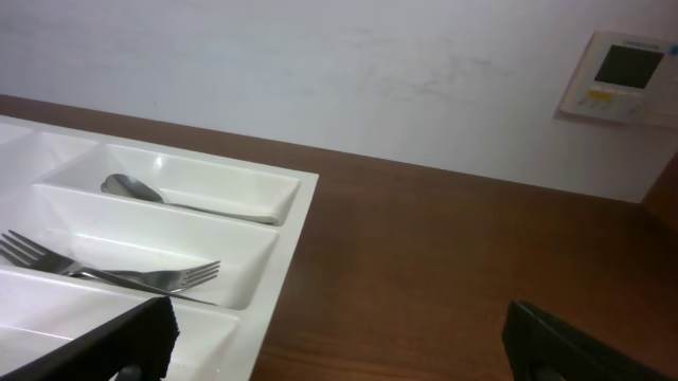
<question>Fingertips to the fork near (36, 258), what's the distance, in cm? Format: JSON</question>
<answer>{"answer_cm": 32.5}</answer>
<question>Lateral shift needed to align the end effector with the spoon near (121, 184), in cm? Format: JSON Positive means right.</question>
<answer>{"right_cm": -25.5}</answer>
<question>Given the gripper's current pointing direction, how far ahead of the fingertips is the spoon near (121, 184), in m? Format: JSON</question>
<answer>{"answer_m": 0.294}</answer>
